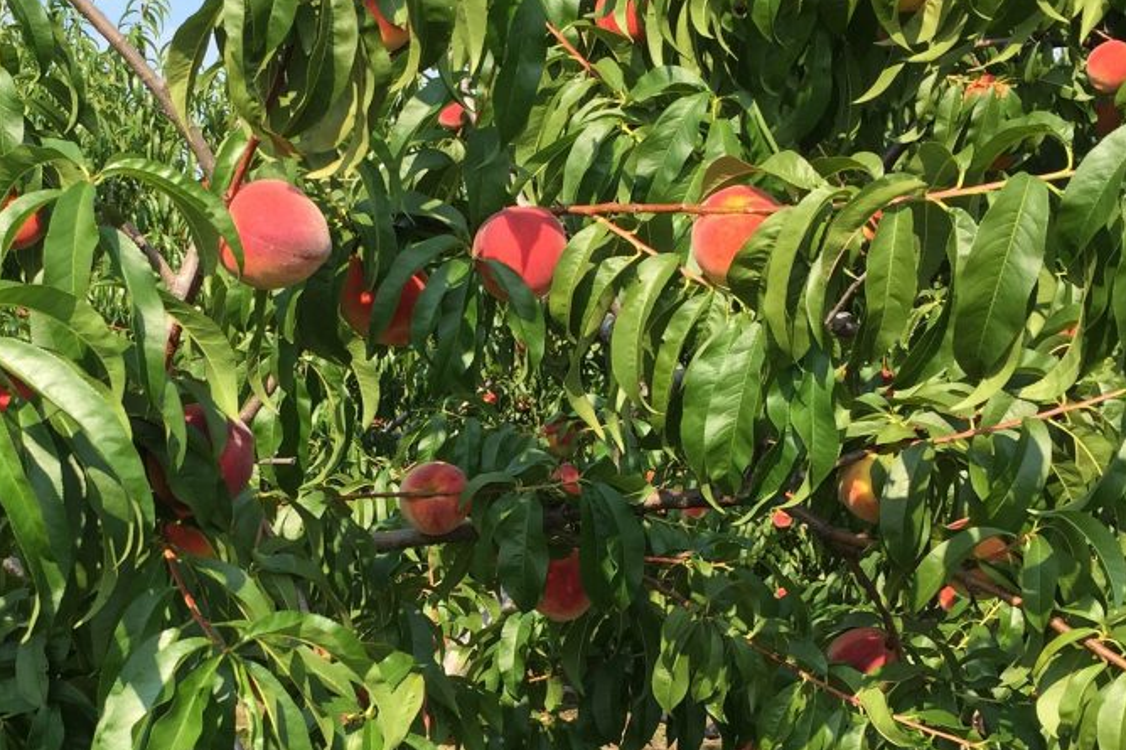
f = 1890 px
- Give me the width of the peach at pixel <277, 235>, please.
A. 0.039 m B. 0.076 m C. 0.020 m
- B.
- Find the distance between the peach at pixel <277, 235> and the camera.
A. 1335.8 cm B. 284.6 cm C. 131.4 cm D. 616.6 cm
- C.
